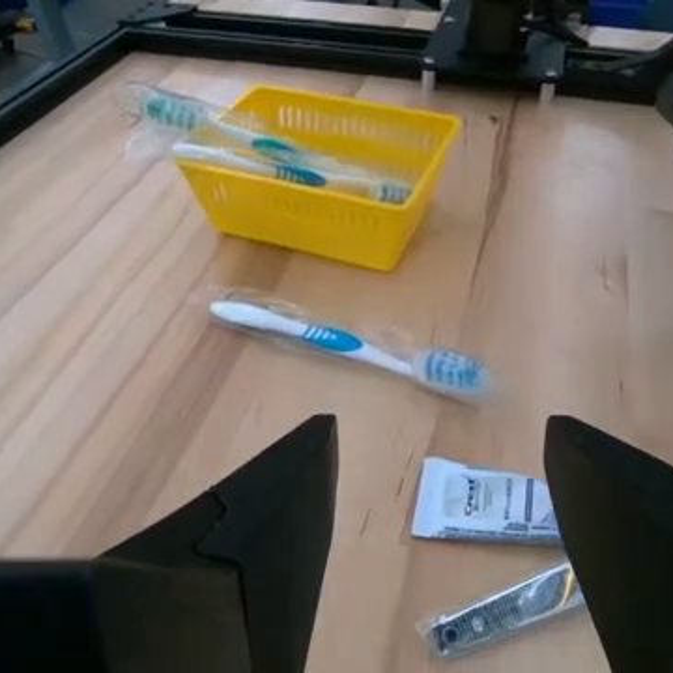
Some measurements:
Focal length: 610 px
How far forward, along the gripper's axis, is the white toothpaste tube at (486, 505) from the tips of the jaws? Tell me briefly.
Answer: Something like 4.6 in.
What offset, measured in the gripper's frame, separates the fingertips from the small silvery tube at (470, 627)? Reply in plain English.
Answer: 0.8 in to the right, 4.7 in down and 3.0 in forward, relative to the hand.
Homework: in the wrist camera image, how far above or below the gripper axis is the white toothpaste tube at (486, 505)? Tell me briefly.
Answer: Should be 3.7 in down.
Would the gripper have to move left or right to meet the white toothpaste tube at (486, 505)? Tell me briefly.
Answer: Right, judging by the image.
